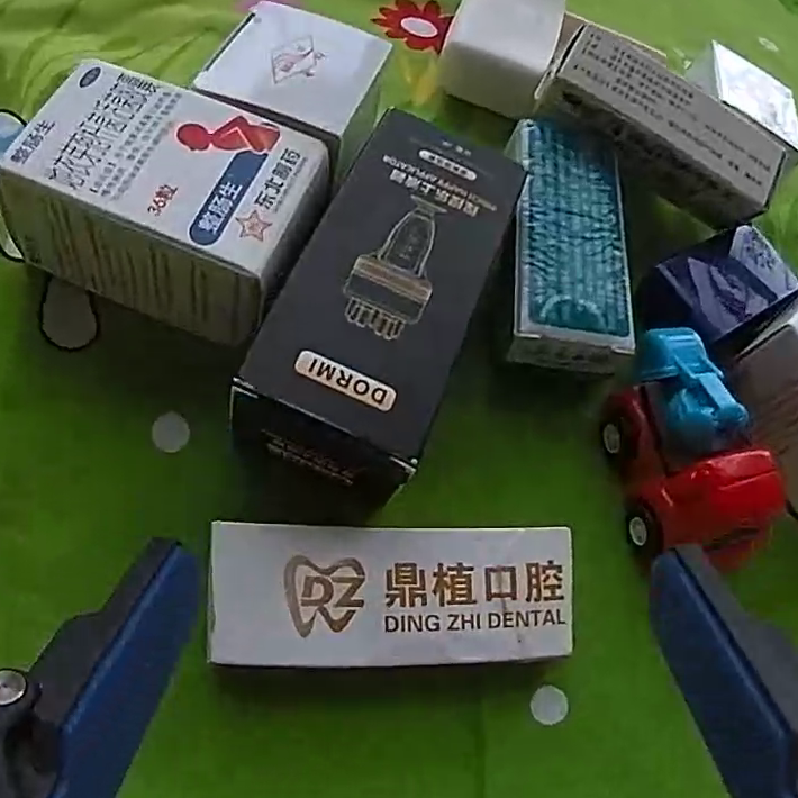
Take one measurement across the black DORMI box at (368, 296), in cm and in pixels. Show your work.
Physical size ≈ 3.7 cm
Edges: (294, 267), (464, 334)
Size in pixels = √((464 − 294)² + (334 − 267)²) = 183 px
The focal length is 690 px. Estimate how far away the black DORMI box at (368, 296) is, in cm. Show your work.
Depth = focal length × physical size ÷ size in pixels = 690 × 3.7 ÷ 183 = 14.0 cm
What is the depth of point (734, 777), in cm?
7.2
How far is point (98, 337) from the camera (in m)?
0.16
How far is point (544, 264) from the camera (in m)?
0.17
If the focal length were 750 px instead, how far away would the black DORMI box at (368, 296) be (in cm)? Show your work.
Depth = focal length × physical size ÷ size in pixels = 750 × 3.7 ÷ 183 = 15.2 cm
